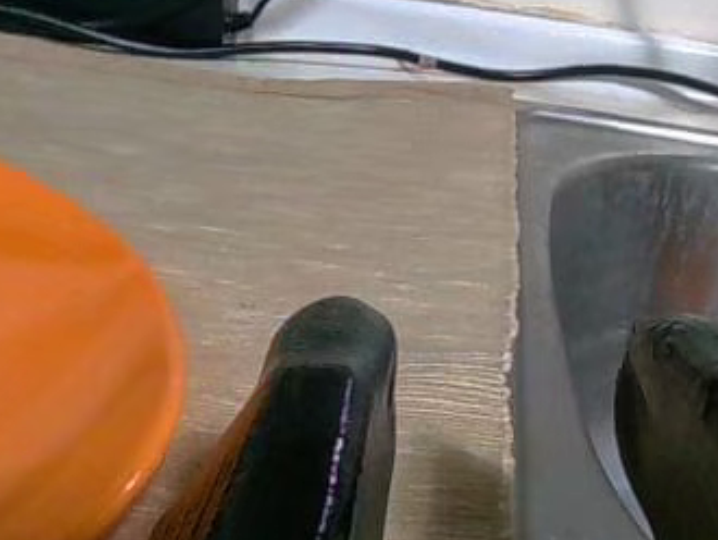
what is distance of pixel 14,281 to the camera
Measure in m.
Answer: Somewhere near 0.184 metres.
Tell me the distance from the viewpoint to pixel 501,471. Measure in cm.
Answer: I'd estimate 15.2 centimetres.
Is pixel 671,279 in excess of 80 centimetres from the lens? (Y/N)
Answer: N
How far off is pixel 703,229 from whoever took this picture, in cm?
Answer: 40.6 centimetres or so.
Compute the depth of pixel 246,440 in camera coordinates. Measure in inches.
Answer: 2.9 inches or so.
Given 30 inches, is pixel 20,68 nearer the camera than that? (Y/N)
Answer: Y
